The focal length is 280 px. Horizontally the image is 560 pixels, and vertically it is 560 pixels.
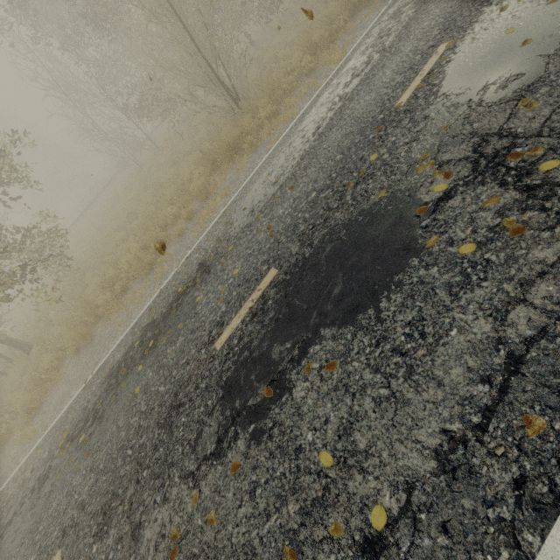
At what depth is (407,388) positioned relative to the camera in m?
2.43

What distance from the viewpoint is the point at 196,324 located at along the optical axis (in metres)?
4.95

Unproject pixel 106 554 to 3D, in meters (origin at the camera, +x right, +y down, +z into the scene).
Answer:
(-2.11, 3.34, 3.40)

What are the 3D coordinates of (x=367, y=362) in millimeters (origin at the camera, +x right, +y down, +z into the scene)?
(855, 812, 2750)

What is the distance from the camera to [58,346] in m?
9.73

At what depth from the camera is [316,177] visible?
5.14 m

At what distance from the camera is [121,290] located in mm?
8977

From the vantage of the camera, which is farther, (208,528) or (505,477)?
(208,528)

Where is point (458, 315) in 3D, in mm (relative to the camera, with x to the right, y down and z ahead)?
(1594, 316, 2494)

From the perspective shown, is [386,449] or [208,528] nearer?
[386,449]

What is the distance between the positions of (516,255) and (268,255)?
3210mm

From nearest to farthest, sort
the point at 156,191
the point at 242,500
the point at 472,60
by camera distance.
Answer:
the point at 242,500 → the point at 472,60 → the point at 156,191

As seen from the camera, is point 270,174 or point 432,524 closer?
point 432,524

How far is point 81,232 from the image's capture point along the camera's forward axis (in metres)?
23.9

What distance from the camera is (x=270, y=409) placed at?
3.10 meters

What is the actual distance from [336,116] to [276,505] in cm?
667

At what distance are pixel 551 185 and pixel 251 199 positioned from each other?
5102mm

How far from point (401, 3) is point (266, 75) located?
22.4 feet

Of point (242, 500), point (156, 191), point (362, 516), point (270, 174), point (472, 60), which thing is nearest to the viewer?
point (362, 516)

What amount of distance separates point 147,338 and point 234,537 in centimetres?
423

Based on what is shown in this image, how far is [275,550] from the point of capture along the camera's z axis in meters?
2.38

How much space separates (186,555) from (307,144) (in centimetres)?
683

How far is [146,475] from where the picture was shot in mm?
3697
